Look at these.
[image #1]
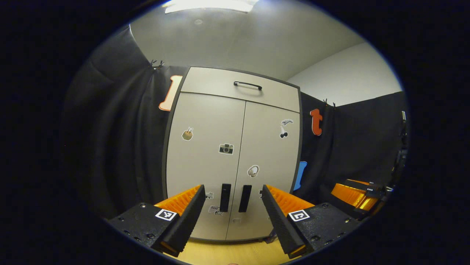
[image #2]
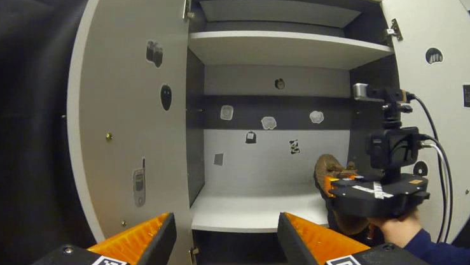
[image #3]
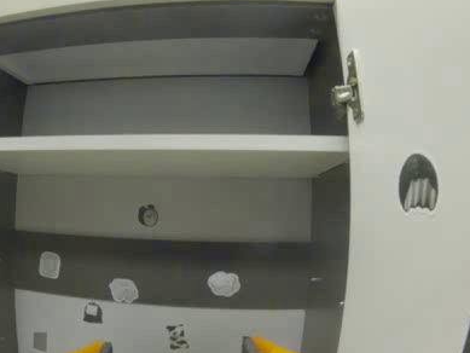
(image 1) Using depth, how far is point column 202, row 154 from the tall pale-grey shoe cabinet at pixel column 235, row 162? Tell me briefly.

About 11 cm.

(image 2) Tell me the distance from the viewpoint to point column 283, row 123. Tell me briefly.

63 cm, roughly.

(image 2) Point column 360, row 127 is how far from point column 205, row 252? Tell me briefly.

I'd say 62 cm.

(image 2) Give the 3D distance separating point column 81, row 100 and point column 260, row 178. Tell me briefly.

~61 cm

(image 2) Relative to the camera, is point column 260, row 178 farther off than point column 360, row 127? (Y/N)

Y

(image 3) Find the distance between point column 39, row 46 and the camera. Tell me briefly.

Point column 39, row 46 sits about 41 cm away.

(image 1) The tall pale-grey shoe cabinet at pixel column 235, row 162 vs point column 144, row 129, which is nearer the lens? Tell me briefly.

The tall pale-grey shoe cabinet at pixel column 235, row 162 is in front.

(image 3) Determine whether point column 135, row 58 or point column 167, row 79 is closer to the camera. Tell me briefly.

I'd say point column 135, row 58.

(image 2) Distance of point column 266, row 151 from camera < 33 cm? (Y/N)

N

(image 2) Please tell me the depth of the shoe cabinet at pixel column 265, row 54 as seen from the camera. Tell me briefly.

47 cm from the camera.

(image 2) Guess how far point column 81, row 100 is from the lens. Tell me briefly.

That's 11 cm.

